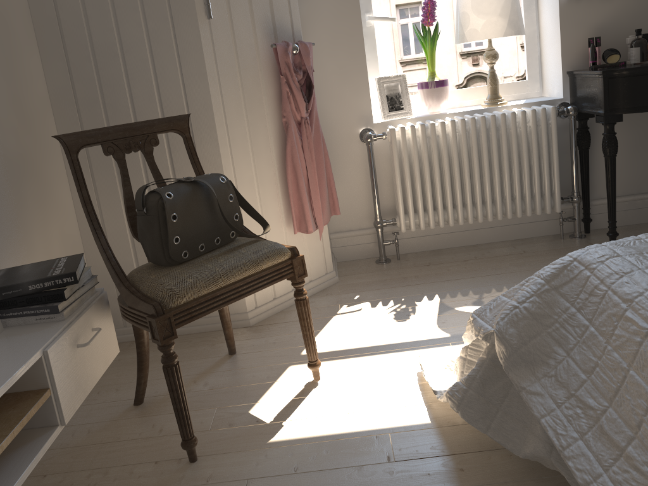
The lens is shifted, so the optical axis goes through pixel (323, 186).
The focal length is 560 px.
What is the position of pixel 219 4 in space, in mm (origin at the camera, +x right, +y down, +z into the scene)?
(-397, -697, 2131)

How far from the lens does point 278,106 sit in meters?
2.36

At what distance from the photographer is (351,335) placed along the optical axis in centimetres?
209

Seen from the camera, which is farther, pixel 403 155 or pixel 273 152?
pixel 403 155

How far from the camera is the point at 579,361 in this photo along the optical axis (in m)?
1.11

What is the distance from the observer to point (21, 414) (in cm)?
118

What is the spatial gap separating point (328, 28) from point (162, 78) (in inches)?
36.9

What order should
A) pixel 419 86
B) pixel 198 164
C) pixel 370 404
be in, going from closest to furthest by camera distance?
pixel 370 404 → pixel 198 164 → pixel 419 86

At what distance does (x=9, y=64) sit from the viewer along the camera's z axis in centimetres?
188

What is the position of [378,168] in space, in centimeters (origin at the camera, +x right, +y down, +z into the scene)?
(27, -10, 284)

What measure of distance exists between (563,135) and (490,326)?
70.5 inches

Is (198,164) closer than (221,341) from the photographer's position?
Yes

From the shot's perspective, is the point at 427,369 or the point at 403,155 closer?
the point at 427,369

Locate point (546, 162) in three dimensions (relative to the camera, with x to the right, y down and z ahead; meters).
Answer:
(1.06, -0.12, 2.67)

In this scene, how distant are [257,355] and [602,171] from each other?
1977 mm

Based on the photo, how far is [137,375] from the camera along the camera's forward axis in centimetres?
178

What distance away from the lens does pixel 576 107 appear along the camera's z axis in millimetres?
2675

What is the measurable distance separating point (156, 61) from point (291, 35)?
1.96 ft

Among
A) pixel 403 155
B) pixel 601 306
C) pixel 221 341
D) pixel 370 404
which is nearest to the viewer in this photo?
pixel 601 306

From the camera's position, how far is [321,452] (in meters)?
1.46

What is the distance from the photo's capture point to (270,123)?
7.65 feet

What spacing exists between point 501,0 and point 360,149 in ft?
3.17

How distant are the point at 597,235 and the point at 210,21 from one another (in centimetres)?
212
